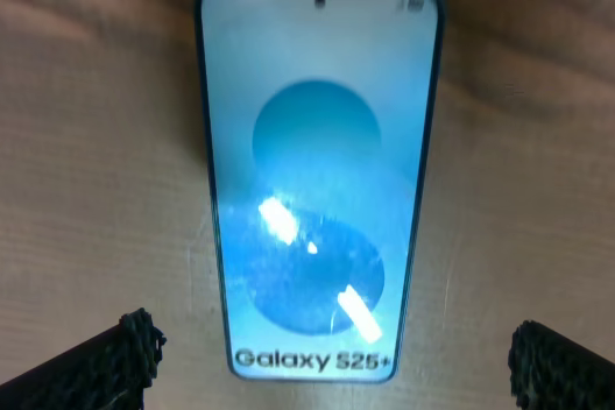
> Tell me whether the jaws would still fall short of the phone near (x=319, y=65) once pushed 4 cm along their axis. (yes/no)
Yes.
